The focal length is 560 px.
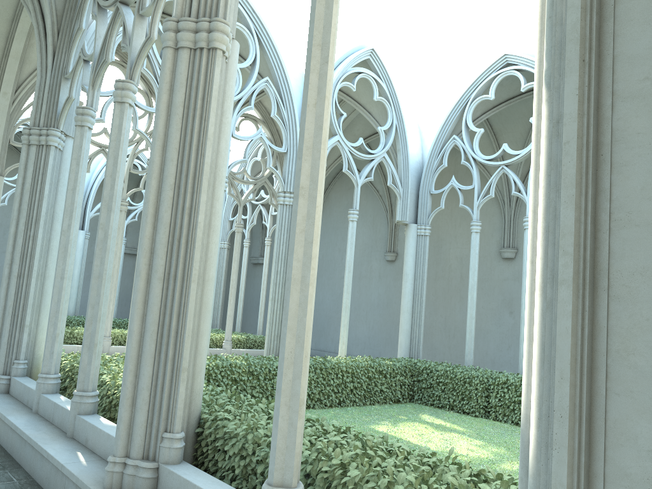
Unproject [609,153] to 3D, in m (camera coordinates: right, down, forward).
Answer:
(0.91, -0.29, 1.81)

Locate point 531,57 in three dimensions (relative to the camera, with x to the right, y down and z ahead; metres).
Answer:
(4.33, -3.94, 11.90)

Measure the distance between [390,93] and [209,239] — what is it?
31.0 feet

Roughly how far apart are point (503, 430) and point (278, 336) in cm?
432

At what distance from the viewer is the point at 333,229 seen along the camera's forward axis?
22.5 meters

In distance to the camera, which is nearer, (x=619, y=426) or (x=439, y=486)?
(x=619, y=426)

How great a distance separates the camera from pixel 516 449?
7.99m

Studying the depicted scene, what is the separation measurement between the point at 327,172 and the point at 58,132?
10175mm

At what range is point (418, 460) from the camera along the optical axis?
142 inches

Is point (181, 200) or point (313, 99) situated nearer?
point (313, 99)

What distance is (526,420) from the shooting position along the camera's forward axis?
2123mm

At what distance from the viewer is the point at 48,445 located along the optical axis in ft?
17.1

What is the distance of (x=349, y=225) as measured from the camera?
40.3ft

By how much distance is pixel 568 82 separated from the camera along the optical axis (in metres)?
1.87

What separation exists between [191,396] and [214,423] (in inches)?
11.2

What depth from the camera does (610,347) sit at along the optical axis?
1733 mm

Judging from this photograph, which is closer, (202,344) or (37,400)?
(202,344)

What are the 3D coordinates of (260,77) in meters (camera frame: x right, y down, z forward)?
(-1.35, -3.42, 11.59)

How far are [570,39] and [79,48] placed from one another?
26.9 feet

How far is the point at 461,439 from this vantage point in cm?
845

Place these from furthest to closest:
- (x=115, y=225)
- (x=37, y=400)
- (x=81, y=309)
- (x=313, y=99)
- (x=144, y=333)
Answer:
1. (x=81, y=309)
2. (x=37, y=400)
3. (x=115, y=225)
4. (x=144, y=333)
5. (x=313, y=99)

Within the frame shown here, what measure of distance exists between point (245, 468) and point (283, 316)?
4.88 ft

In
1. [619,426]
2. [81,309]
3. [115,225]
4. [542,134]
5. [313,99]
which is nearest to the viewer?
[619,426]
